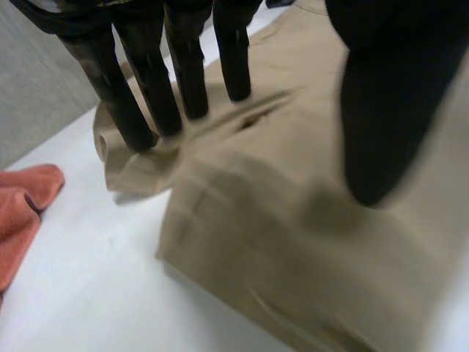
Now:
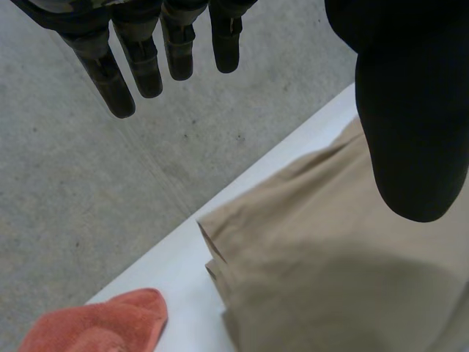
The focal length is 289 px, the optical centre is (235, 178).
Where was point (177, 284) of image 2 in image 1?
[73, 162]
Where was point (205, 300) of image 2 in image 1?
[94, 169]
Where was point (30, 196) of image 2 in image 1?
out of view
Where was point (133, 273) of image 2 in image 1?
[32, 158]
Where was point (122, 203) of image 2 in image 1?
[13, 92]
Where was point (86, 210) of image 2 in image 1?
out of view
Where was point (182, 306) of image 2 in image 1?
[76, 174]
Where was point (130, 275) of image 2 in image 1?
[28, 160]
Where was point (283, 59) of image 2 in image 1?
out of view
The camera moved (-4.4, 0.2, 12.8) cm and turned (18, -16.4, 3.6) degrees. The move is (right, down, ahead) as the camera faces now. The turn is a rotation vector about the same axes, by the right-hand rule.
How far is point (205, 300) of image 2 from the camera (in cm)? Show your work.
Match in image 1: (94, 169)
Lens distortion: small
Without the rotation = (94, 169) rotated by (-18, 16.4, -3.6) degrees = (185, 265)
Shift in y = 265 - 300 = -35 px
Pixels from centre = 265 - 178 = 87 px
Depth = (focal length × move down - pixels from centre × move ahead) / shift = (289 × 0.2 - 87 × 12.8) / (-35) = (57.8 - 1113.6) / (-35) = -1055.8 / (-35) = 30.2 cm
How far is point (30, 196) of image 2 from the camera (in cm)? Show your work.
Match in image 1: out of view, so can't triangulate
Depth by eye ≈ 52.3 cm
